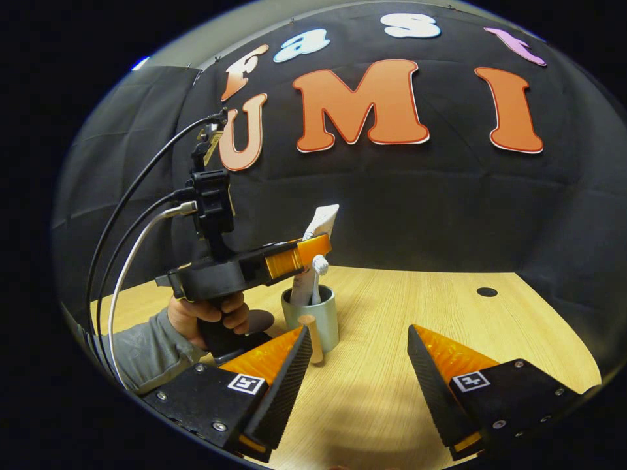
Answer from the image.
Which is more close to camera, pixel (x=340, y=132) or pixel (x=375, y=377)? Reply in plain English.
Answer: Of pixel (x=375, y=377) and pixel (x=340, y=132), the one nearer the lens is pixel (x=375, y=377).
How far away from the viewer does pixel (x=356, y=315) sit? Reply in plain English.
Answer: Relative to the camera, pixel (x=356, y=315) sits at a depth of 36.0 cm.
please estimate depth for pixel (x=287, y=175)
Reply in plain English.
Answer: Along the camera's viewing axis, pixel (x=287, y=175) is 62.2 cm out.
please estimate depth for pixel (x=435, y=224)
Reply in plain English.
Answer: Seen from the camera, pixel (x=435, y=224) lies at a depth of 46.1 cm.
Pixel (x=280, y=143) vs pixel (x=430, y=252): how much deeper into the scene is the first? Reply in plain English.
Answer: Behind pixel (x=430, y=252), at a greater camera distance, sits pixel (x=280, y=143), by 9.8 cm.
